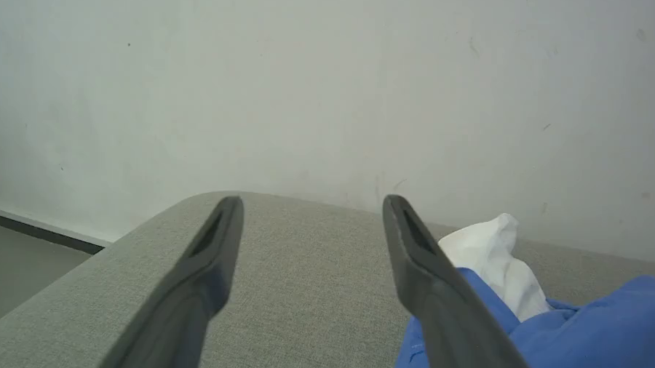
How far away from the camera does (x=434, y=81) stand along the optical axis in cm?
53.4

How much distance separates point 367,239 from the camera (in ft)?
1.41

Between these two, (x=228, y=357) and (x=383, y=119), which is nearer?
(x=228, y=357)

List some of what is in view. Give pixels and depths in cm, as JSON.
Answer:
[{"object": "pale wall", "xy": [328, 47], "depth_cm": 56.7}]

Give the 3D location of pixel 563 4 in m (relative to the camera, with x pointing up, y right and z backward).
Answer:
(0.232, 0.307, -0.441)

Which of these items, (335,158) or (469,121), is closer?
(469,121)

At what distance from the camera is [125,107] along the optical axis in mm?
760

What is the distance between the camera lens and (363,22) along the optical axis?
533 mm

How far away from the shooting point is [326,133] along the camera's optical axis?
24.78 inches

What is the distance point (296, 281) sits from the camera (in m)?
0.36

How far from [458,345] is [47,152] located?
1133mm

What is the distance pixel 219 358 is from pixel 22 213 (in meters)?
1.16

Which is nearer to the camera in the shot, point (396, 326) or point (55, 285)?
point (396, 326)

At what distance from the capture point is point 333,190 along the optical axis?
2.203ft

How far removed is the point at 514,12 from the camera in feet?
1.52

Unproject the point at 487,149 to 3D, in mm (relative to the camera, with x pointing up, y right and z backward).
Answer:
(53, 245, -549)

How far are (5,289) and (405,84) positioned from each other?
1102 millimetres

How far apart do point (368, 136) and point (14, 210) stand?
1.14 meters
